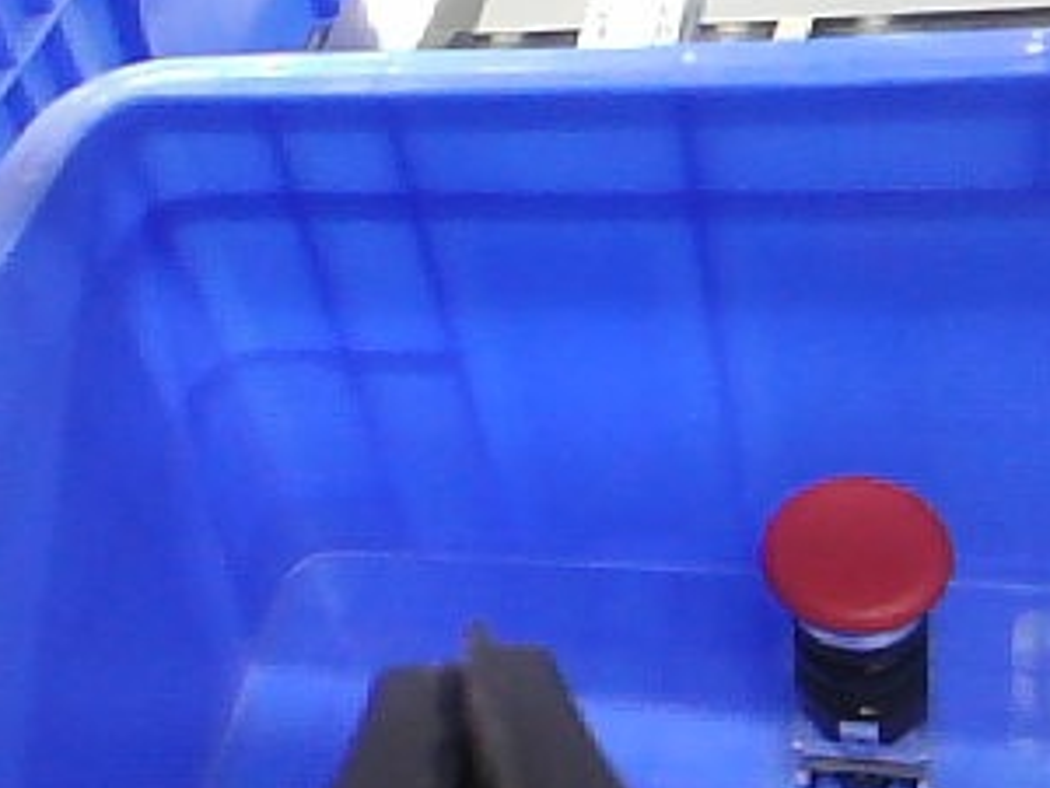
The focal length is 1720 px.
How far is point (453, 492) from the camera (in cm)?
45.6
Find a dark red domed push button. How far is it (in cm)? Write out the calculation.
Location: (859, 558)
Edges: (795, 630), (947, 588)
Size in the image = sqrt((947 - 795)^2 + (630 - 588)^2) = 158 px
True size: about 3.2 cm
Depth = focal length * true size / size in the image = 1720 * 3.2 / 158 = 34.8 cm
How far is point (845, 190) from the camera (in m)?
0.358
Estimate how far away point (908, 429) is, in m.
0.403
